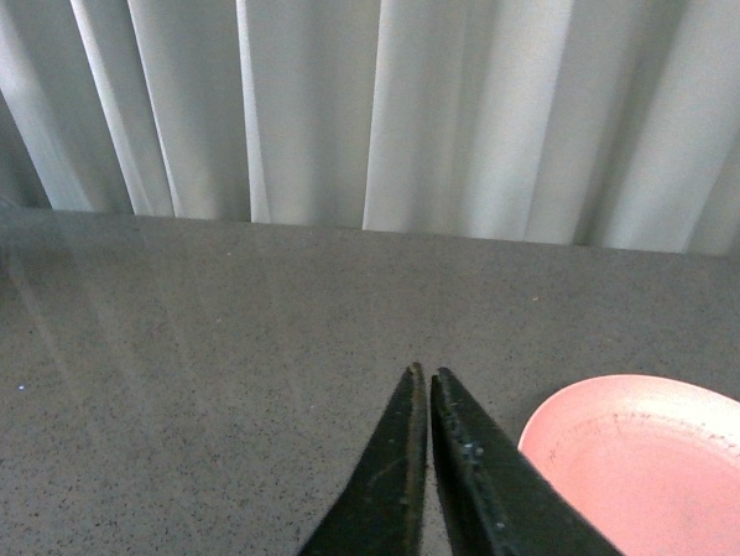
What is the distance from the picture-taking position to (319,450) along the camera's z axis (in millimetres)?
370

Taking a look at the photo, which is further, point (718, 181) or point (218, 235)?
point (218, 235)

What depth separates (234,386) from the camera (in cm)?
42.6

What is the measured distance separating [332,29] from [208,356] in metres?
0.365

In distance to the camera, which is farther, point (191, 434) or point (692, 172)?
point (692, 172)

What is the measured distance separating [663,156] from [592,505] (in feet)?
1.291

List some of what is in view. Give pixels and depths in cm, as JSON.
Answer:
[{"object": "plate", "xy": [658, 477], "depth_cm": 34.4}]

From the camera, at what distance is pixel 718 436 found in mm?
367

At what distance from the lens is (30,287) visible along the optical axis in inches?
22.09

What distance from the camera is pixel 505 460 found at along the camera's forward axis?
71 millimetres

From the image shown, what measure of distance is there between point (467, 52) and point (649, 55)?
184 millimetres

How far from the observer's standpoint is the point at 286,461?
1.187 feet

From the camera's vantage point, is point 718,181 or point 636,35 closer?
point 636,35

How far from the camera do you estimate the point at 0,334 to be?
490mm

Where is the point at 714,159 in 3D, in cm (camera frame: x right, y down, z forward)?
(37.2, -12.8, 52.2)

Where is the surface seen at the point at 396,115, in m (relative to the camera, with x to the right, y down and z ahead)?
(0.030, -0.181, 0.552)

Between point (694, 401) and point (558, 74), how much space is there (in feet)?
1.101

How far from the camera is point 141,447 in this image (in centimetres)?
37.4
